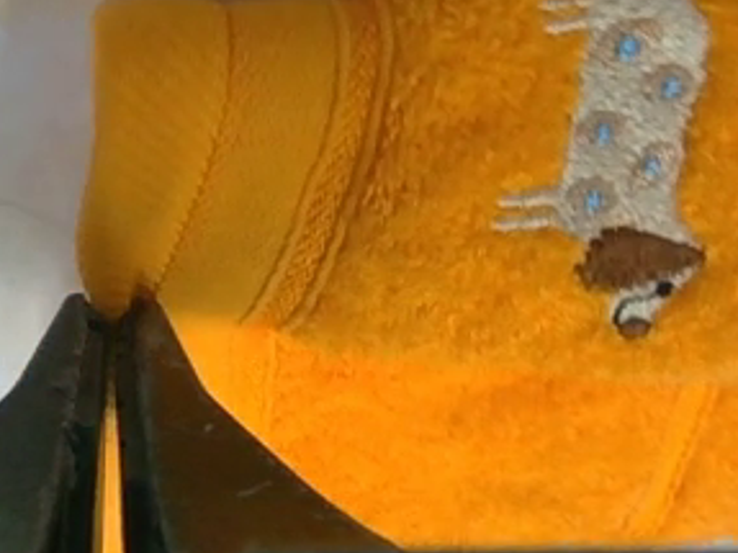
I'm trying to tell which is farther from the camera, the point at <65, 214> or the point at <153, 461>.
The point at <65, 214>

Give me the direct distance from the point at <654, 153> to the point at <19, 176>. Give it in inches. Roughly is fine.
3 inches

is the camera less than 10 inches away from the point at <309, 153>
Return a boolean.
True

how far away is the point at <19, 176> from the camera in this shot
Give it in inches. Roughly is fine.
5 inches

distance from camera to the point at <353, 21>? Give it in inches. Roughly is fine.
5 inches

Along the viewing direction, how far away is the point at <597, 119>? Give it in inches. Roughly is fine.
6 inches

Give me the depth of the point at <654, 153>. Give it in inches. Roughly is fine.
6 inches

